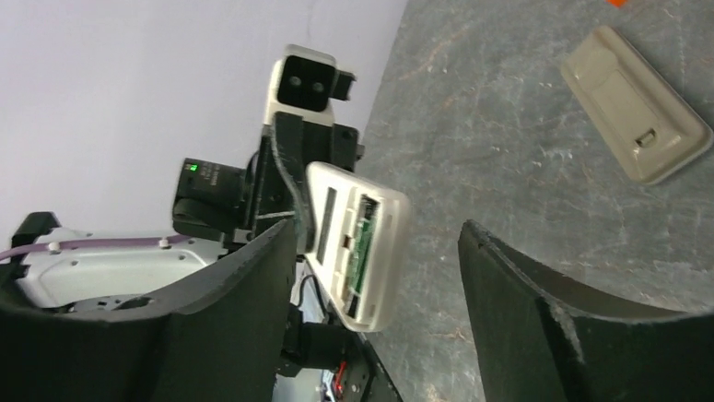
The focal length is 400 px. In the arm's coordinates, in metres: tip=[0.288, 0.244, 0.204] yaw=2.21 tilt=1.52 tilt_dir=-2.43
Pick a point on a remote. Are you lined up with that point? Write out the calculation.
Remote: pixel (357, 241)
Spot straight below the gripper: (376, 226)
Gap right in the image ≈ -0.012 m
Gap up in the image ≈ -0.001 m
Image right, in the arm's axes = (cos(yaw), sin(yaw)) = (cos(2.21), sin(2.21)) = (-0.597, 0.803)
Image up, in the arm's axes = (-sin(yaw), cos(yaw)) = (-0.803, -0.597)
Move = gap right · image right + gap up · image up = -0.012 · (-0.597, 0.803) + (-0.001) · (-0.803, -0.597) = (0.008, -0.009) m
Target = tip + move = (0.288, 0.244) + (0.008, -0.009) = (0.296, 0.235) m
Length of the move = √(0.008² + (-0.009)²) = 0.012 m
Lined up (within 0.02 m)? 0.012 < 0.02, so yes
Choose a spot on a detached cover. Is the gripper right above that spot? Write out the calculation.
Detached cover: pixel (635, 116)
Spot straight below the gripper: (376, 226)
Gap right in the image ≈ 0.037 m
Gap up in the image ≈ 0.106 m
Image right, in the arm's axes = (cos(yaw), sin(yaw)) = (cos(2.21), sin(2.21)) = (-0.597, 0.803)
Image up, in the arm's axes = (-sin(yaw), cos(yaw)) = (-0.803, -0.597)
Move = gap right · image right + gap up · image up = 0.037 · (-0.597, 0.803) + 0.106 · (-0.803, -0.597) = (-0.107, -0.034) m
Target = tip + move = (0.288, 0.244) + (-0.107, -0.034) = (0.181, 0.210) m
Length of the move = √((-0.107)² + (-0.034)²) = 0.112 m
Lined up (within 0.02 m)? 0.112 ≥ 0.02, so no
